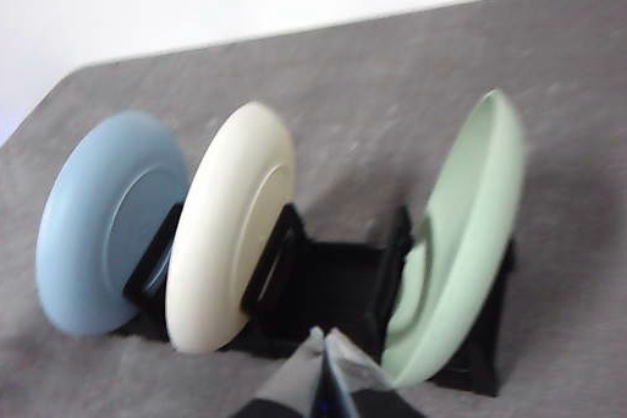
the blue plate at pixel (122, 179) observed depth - 43 cm.
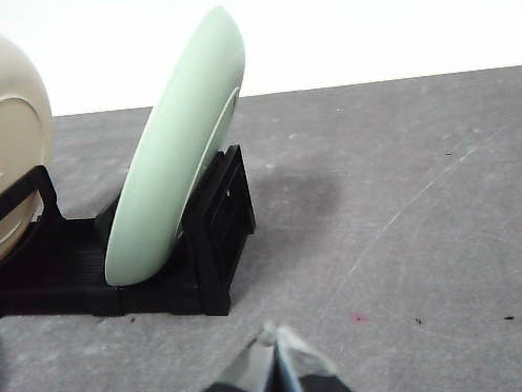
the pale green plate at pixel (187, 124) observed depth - 24 cm.
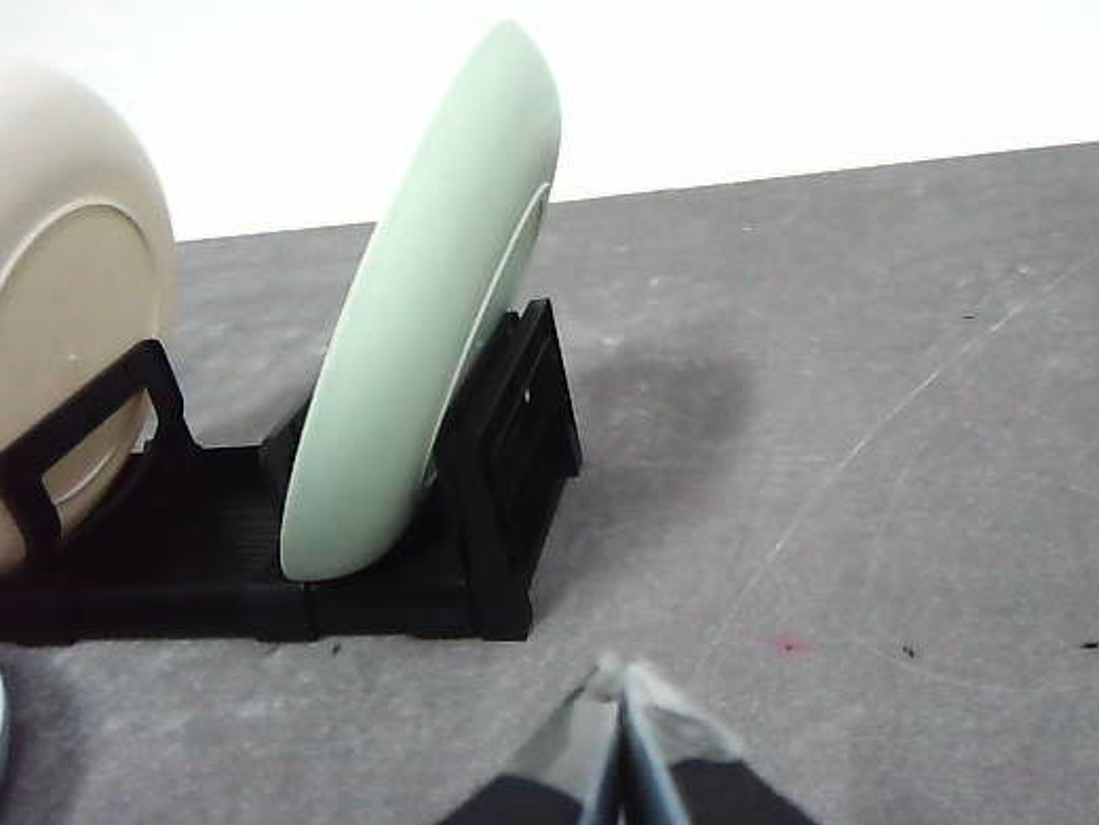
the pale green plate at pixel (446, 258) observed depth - 24 cm.
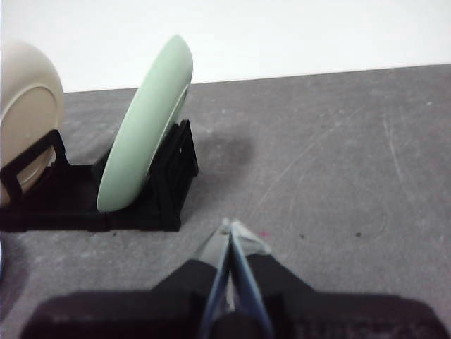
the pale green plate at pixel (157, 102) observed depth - 26 cm.
